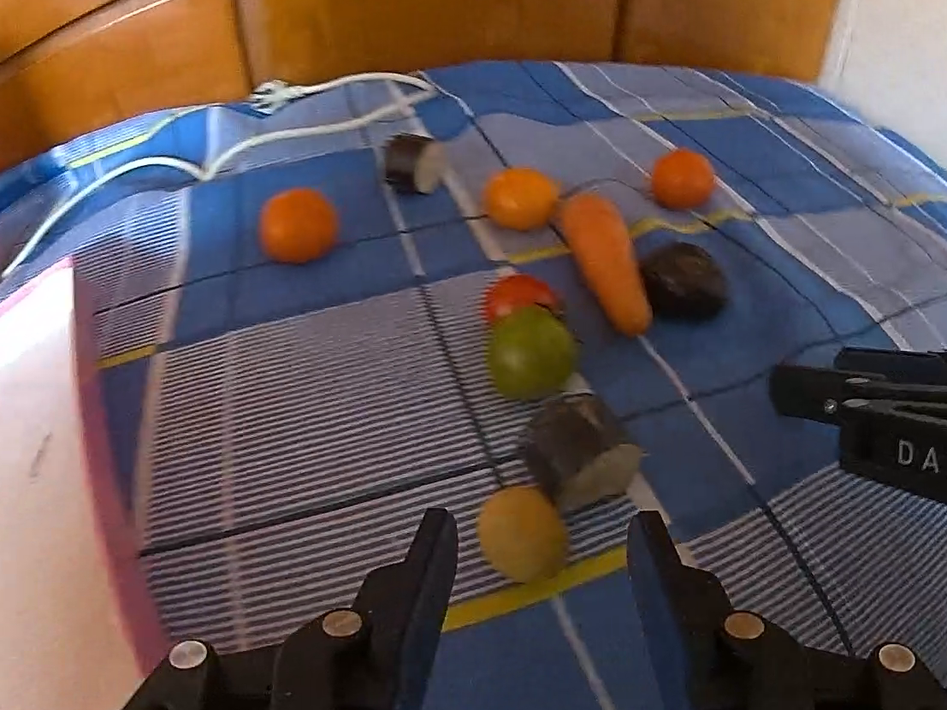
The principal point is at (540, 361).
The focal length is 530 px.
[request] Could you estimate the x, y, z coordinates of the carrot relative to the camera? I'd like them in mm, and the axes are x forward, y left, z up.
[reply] (245, -24, 80)
